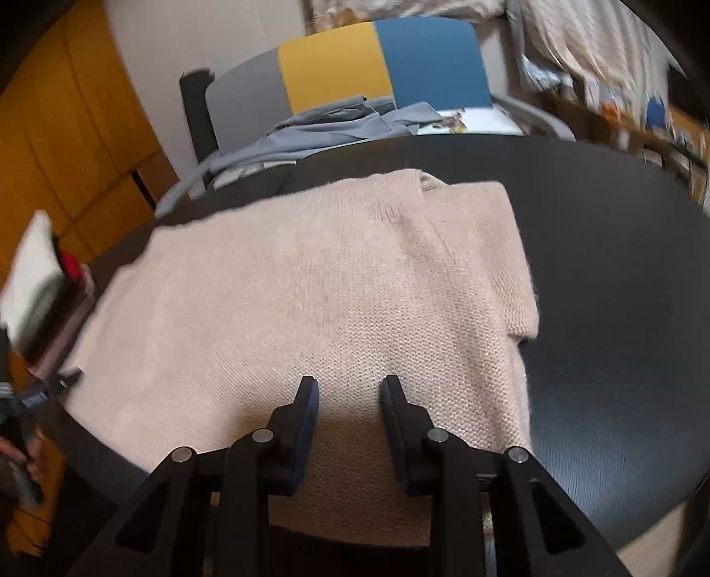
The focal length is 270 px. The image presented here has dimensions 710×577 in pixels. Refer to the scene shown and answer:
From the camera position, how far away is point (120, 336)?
187 mm

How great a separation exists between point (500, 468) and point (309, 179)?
374 mm

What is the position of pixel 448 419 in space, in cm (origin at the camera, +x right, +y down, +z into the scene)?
(4.0, 4.4, 9.8)

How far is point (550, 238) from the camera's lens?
0.169 meters

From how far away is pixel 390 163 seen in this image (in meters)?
0.315

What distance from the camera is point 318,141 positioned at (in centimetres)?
70.1

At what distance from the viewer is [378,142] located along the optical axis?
39.2 centimetres

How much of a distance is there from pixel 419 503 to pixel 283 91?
3.791ft

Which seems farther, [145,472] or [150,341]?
[150,341]

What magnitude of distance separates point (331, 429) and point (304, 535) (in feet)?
0.176

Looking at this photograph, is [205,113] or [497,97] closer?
[497,97]

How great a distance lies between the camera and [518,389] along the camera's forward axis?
10.0 centimetres

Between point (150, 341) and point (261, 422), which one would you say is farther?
point (150, 341)

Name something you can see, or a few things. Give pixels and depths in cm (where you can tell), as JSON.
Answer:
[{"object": "dark round tabletop", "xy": [621, 311]}, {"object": "pink sweater", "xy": [310, 289], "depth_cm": 15.4}, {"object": "chair", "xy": [381, 61]}]

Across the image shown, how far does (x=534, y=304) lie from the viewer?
126mm

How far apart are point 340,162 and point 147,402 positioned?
0.375 meters

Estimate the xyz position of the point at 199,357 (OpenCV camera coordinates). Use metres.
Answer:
(-0.091, 0.029, 0.147)

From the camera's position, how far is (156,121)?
97.8cm
